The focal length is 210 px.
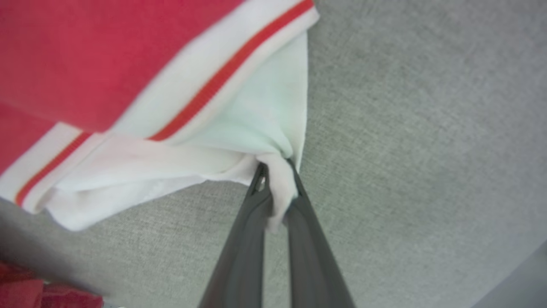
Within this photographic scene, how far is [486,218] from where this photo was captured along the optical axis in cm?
13.1

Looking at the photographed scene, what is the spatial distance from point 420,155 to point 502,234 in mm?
109

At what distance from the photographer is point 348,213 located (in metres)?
0.115

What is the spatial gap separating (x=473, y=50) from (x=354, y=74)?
6.0 centimetres

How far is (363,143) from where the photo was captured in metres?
0.099

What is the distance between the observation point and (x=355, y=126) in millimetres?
95

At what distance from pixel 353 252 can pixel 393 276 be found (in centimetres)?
4.3

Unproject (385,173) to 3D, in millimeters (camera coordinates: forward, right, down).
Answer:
(107, 59, 11)

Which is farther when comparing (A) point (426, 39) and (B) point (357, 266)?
(B) point (357, 266)

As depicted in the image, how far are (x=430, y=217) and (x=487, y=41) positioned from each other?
0.097m

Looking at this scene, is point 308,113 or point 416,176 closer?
point 308,113

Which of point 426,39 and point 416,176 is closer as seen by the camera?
point 426,39

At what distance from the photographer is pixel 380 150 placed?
10.2 centimetres

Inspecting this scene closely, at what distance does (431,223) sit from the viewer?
0.412ft

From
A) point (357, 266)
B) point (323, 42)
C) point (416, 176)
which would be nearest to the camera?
point (323, 42)

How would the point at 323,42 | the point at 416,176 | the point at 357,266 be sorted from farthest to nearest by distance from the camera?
the point at 357,266 > the point at 416,176 > the point at 323,42

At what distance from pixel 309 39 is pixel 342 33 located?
13mm

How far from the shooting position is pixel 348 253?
4.97 inches

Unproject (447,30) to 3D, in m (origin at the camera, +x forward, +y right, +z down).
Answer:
(0.085, 0.075, -0.052)

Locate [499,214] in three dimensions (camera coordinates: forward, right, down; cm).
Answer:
(13.1, 15.2, 4.2)

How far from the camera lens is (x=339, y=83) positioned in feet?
0.284

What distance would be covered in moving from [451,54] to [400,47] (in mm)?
27

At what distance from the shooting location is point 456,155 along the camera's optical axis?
0.110 meters
